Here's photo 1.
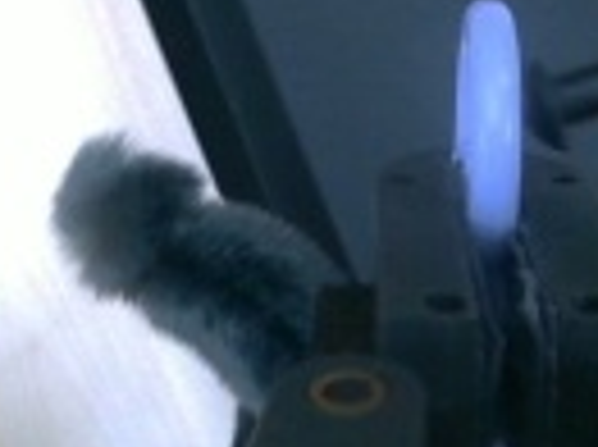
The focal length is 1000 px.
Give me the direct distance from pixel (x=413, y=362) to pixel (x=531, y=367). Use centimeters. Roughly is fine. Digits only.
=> 1
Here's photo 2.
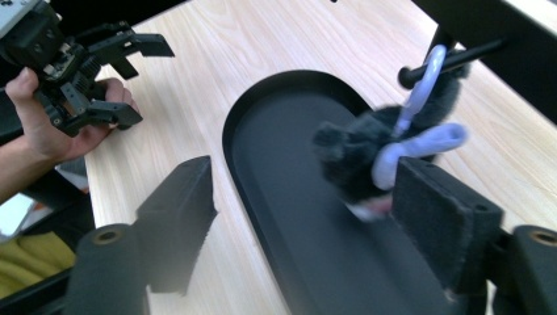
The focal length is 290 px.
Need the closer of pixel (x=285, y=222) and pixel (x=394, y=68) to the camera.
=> pixel (x=285, y=222)
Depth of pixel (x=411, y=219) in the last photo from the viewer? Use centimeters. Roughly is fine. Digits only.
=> 9
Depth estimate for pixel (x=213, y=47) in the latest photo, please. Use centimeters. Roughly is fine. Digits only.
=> 40
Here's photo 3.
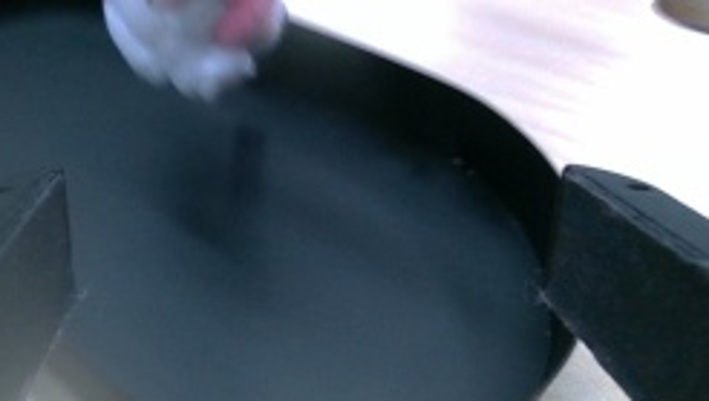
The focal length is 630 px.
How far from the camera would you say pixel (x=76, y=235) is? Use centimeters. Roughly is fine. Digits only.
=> 20
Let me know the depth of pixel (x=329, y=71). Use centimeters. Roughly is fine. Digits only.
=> 25
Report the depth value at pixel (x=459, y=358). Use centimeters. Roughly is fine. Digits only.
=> 18
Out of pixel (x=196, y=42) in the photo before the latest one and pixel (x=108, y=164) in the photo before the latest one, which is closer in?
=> pixel (x=108, y=164) in the photo before the latest one
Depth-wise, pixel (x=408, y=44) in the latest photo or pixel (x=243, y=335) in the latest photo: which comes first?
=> pixel (x=243, y=335) in the latest photo
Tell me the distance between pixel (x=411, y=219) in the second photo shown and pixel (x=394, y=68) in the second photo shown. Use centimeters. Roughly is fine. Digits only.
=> 30
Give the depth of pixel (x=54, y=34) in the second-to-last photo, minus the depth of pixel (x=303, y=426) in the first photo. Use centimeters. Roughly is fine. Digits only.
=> 20
